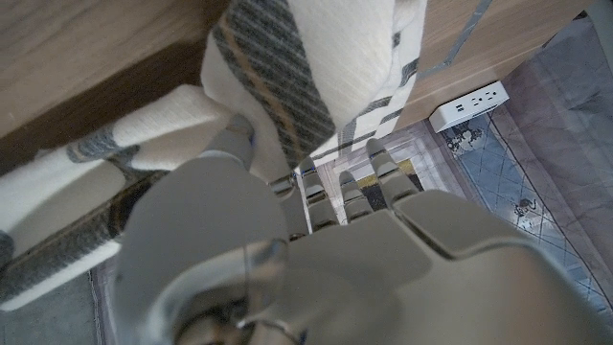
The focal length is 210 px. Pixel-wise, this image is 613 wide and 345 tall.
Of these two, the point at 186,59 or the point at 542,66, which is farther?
the point at 542,66

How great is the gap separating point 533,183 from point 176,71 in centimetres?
73.4

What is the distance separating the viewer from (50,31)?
11.8 cm

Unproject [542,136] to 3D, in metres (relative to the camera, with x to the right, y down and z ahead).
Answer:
(0.564, -0.089, 0.499)

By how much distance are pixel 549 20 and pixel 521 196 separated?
349 millimetres

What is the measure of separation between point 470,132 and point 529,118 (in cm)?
11.5

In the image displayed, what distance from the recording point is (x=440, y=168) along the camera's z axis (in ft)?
1.833

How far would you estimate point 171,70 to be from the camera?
0.546 feet

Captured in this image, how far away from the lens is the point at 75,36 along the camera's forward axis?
0.408ft

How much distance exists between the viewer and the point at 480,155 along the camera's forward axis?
54.5 centimetres

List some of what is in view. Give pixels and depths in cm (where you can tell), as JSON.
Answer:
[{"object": "power strip", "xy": [470, 103], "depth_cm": 49.3}, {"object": "cloth", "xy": [286, 57]}]

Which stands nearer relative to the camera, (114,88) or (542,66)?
(114,88)

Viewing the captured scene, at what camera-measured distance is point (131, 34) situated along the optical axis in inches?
5.24

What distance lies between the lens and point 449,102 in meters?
0.501

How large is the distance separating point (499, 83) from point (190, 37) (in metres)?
0.630

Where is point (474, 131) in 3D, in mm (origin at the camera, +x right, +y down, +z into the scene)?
(453, -111, 559)

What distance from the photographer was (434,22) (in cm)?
23.1
